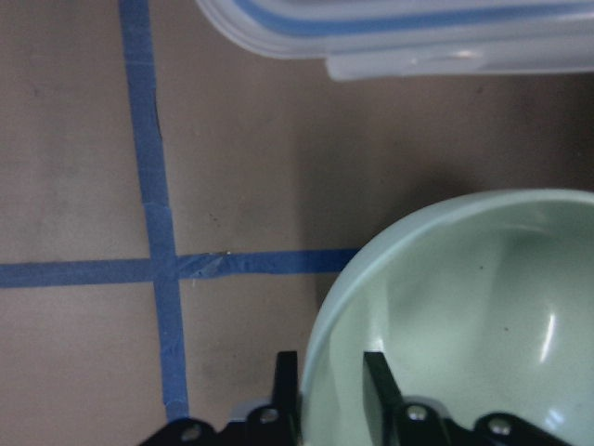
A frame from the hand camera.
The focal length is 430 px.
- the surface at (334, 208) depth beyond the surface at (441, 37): 87 mm
